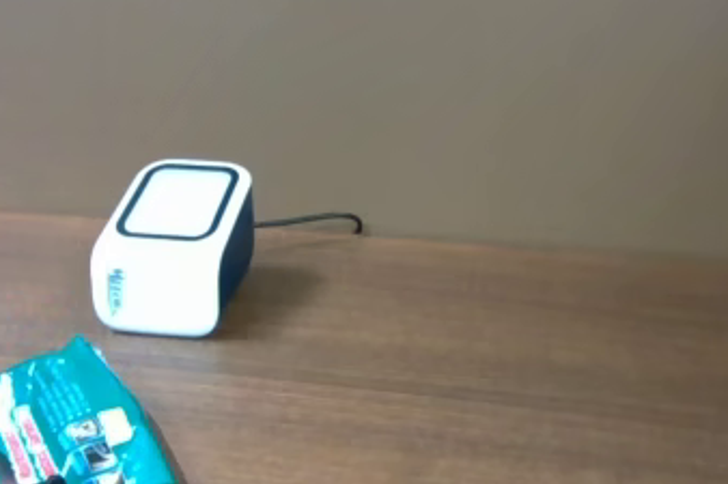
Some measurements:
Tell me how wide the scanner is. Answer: 10.3 cm
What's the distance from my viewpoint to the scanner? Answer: 46.1 cm
